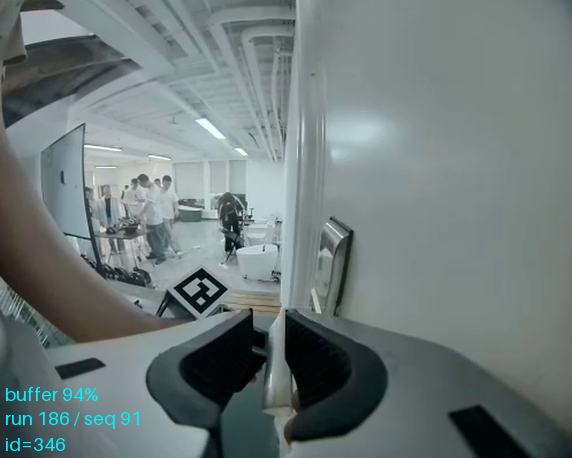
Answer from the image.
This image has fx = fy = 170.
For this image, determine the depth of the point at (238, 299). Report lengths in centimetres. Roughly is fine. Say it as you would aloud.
two hundred three centimetres

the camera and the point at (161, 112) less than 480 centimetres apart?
yes

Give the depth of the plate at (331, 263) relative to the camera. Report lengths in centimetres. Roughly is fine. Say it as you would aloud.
seventeen centimetres

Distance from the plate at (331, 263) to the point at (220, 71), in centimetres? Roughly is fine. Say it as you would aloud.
one hundred ninety centimetres

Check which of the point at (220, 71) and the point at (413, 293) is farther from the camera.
the point at (220, 71)

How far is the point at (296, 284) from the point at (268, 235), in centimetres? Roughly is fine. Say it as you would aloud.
three hundred thirty-two centimetres

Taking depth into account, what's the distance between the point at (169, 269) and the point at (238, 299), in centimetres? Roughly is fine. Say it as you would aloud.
one hundred sixty centimetres

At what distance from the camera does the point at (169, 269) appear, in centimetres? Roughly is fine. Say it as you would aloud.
two hundred sixty-five centimetres

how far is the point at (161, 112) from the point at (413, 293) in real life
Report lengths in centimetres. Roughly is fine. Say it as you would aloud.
three hundred fifty-nine centimetres

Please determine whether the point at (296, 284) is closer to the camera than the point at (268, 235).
yes

